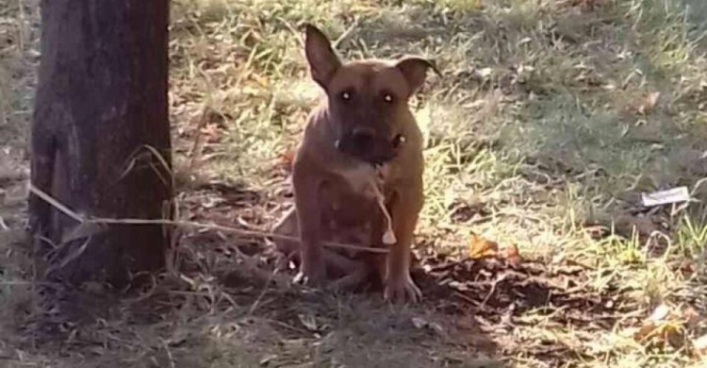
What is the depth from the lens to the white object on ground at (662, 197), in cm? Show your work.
Edge pixels: (641, 200), (689, 193)
Real span parallel to the image plane ≈ 18.0 cm
Span in pixels = sqrt((689 - 641)^2 + (200 - 193)^2) = 49 px
Focal length ≈ 1480 px
Depth = focal length * real span / span in pixels = 1480 * 18.0 / 49 = 543.7 cm
